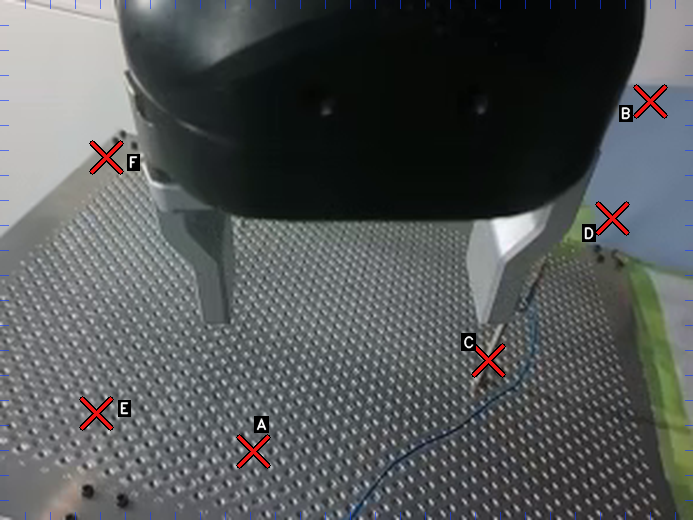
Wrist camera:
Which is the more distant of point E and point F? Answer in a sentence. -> It's point F.
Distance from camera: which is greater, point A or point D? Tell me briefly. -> Looks like point D.
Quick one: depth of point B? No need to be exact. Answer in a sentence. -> Its depth is about 57 inches.
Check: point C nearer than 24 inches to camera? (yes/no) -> No
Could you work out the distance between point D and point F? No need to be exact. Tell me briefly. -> Just about 34 inches.
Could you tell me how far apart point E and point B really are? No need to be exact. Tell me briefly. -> approx 49 inches
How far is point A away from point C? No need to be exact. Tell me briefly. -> 11 inches
